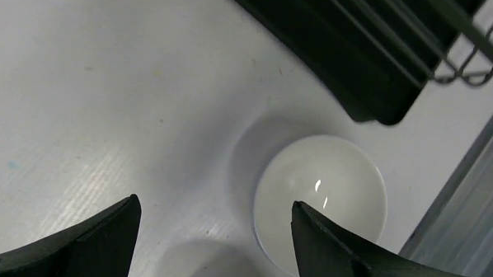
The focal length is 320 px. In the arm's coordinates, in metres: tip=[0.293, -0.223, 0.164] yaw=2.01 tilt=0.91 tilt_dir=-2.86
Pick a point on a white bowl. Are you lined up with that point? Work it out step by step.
White bowl: pixel (323, 171)
Where the gripper would land if it went straight down: (190, 188)
Gap right in the picture ≈ 0.130 m
Gap up in the picture ≈ 0.017 m
Picture right, in the arm's axes = (cos(yaw), sin(yaw)) = (cos(2.01), sin(2.01)) = (-0.425, 0.905)
Picture up, in the arm's axes = (-sin(yaw), cos(yaw)) = (-0.905, -0.425)
Move = gap right · picture right + gap up · picture up = 0.130 · (-0.425, 0.905) + 0.017 · (-0.905, -0.425) = (-0.071, 0.110) m
Goal = tip + move = (0.293, -0.223) + (-0.071, 0.110) = (0.222, -0.113) m
Length of the move = √((-0.071)² + 0.110²) = 0.131 m
Lined up (within 0.02 m)? 0.131 ≥ 0.02, so no
